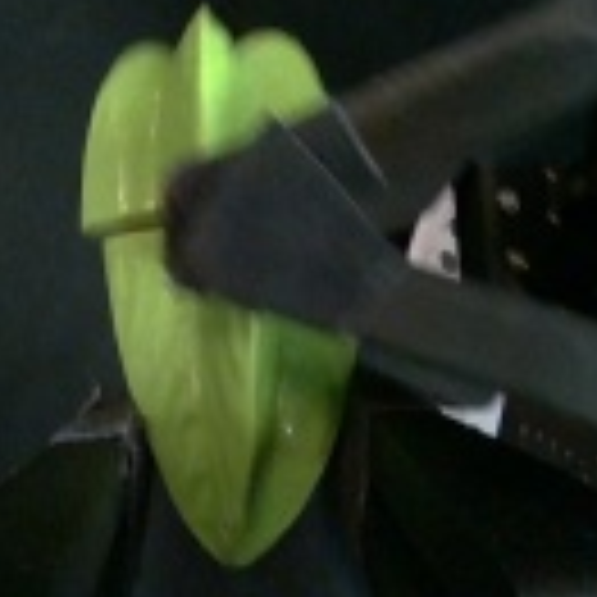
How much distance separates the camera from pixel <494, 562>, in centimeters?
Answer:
8.0 centimeters
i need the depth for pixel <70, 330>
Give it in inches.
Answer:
10.2 inches
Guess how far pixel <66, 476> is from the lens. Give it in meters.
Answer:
0.096 meters
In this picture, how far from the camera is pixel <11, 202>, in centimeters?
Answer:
25.6 centimeters
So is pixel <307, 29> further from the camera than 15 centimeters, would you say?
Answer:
Yes
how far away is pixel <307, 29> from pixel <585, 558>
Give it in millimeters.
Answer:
316 millimeters
